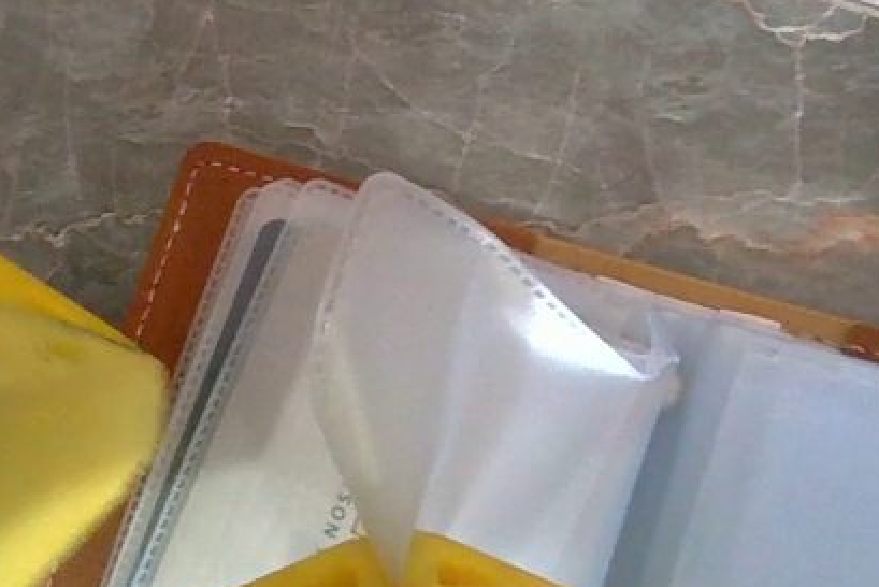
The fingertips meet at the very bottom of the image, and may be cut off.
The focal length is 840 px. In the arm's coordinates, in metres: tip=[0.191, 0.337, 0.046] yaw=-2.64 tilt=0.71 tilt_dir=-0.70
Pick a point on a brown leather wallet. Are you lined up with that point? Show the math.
Brown leather wallet: at (218, 173)
Spot straight below the gripper: (467, 544)
Offset right in the picture ≈ -0.040 m
Offset up in the picture ≈ 0.057 m
Picture right, in the arm's axes = (cos(yaw), sin(yaw)) = (cos(-2.64), sin(-2.64)) = (-0.877, -0.481)
Picture up, in the arm's axes = (-sin(yaw), cos(yaw)) = (0.481, -0.877)
Move = offset right * picture right + offset up * picture up = -0.040 * (-0.877, -0.481) + 0.057 * (0.481, -0.877) = (0.062, -0.031) m
Target = tip + move = (0.191, 0.337) + (0.062, -0.031) = (0.253, 0.306) m
Length of the move = sqrt(0.062^2 + (-0.031)^2) = 0.069 m
Lined up (within 0.02 m)? 0.069 >= 0.02, so no
